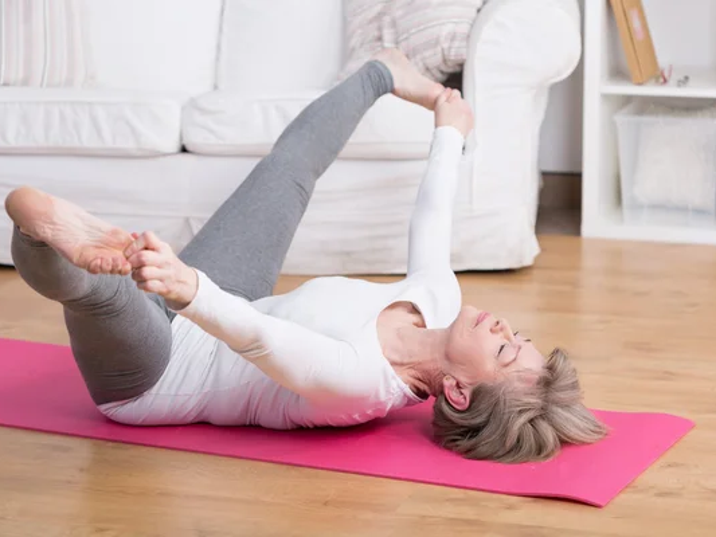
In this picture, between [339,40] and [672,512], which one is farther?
[339,40]

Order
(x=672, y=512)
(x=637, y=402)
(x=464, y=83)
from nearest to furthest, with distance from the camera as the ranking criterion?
(x=672, y=512) < (x=637, y=402) < (x=464, y=83)

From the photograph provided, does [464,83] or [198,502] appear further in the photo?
[464,83]

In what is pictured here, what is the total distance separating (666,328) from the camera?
13.7ft

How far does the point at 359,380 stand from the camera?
305 centimetres

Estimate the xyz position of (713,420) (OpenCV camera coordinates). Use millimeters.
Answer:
(633, 271, 3376)

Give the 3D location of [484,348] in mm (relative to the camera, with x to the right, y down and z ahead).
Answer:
(203, 129, 3061)

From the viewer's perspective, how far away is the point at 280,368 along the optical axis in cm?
290

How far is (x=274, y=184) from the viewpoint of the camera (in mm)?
3870

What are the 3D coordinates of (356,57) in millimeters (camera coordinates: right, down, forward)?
(-4, -586, 5258)

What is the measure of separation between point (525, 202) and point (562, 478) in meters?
2.01

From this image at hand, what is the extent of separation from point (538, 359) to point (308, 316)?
1.39 ft

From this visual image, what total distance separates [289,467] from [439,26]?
209 cm

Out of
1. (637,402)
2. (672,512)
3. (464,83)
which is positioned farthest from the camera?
(464,83)

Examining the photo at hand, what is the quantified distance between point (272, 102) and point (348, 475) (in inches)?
75.3

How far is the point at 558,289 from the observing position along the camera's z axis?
15.3 feet

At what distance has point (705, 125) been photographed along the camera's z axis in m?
5.27

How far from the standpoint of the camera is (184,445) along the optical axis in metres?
3.24

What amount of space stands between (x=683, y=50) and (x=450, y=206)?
217 cm

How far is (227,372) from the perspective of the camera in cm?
324

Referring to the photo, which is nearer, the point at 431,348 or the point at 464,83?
the point at 431,348

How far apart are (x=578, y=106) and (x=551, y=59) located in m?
1.12

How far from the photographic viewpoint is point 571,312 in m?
4.38
